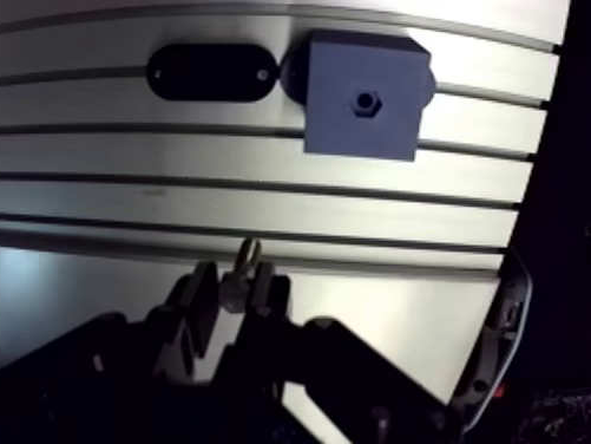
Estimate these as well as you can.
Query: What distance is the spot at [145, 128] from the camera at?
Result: 0.371 m
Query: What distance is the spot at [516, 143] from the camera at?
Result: 0.351 m
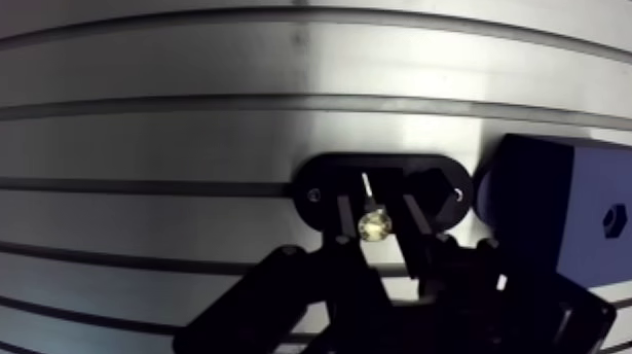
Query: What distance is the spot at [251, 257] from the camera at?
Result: 0.231 m
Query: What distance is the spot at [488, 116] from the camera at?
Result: 0.224 m
